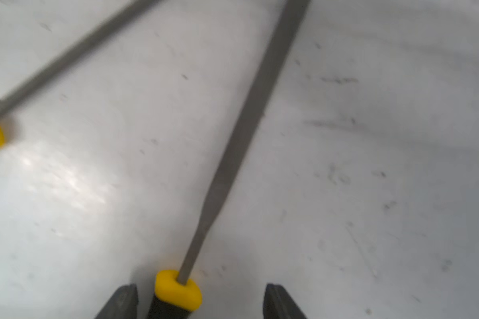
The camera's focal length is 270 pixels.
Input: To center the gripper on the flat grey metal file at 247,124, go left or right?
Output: Right.
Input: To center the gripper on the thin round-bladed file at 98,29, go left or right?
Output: Left.
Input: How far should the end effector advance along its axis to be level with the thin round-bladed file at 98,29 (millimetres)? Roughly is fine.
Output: Approximately 32 mm.
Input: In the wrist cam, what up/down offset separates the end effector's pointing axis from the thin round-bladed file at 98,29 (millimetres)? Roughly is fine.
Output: Up by 81 mm.
